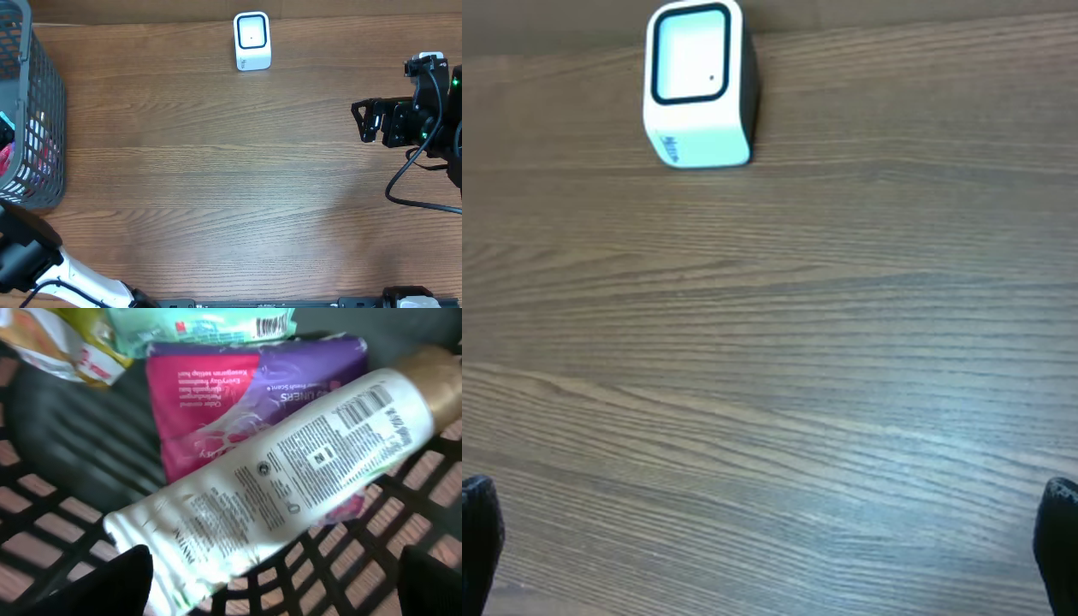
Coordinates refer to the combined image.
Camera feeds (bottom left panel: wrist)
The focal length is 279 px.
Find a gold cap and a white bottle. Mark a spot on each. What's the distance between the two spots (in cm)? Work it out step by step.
Gold cap: pixel (440, 380), depth ≈ 13.6 cm
White bottle: pixel (286, 470), depth ≈ 14.4 cm
Offset across the image ≈ 8.8 cm
Depth offset = 14.4 - 13.6 = 0.8 cm
Distance = sqrt(offset across the image^2 + depth offset^2) = sqrt(8.8^2 + 0.8^2) = 8.8 cm
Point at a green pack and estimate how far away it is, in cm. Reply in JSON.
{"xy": [200, 321], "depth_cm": 16.2}
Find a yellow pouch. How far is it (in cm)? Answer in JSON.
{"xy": [54, 342], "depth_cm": 14.2}
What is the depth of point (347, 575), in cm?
17.0
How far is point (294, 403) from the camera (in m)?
0.161
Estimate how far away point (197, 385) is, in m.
0.155
